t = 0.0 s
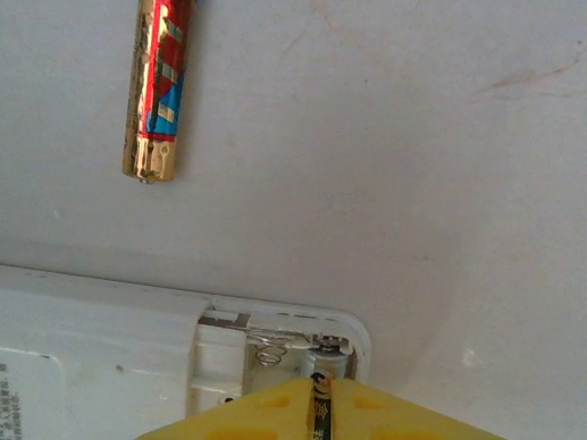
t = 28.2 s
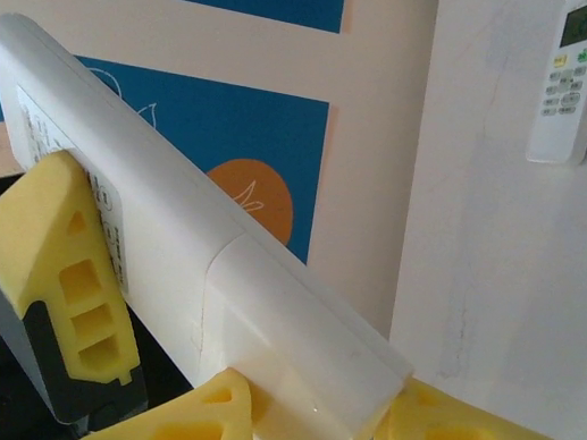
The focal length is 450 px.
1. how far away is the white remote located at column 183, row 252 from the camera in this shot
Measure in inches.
3.4in
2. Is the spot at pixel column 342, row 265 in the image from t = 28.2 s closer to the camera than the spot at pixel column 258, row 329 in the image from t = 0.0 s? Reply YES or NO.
NO
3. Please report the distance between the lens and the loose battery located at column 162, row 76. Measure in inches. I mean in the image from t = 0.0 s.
3.5in
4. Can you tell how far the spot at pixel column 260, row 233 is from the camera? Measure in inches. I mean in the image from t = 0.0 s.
3.9in
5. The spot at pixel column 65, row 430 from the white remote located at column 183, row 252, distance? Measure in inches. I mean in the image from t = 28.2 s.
3.9in
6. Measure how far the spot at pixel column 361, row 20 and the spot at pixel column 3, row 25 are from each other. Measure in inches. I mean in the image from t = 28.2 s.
25.4in
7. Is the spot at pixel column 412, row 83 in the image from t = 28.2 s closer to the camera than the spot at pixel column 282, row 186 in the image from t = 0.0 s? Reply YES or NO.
NO
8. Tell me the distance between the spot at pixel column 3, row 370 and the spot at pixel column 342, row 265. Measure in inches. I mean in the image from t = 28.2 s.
22.7in
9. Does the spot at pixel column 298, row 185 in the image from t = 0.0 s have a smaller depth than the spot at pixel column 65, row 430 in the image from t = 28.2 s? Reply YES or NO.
YES
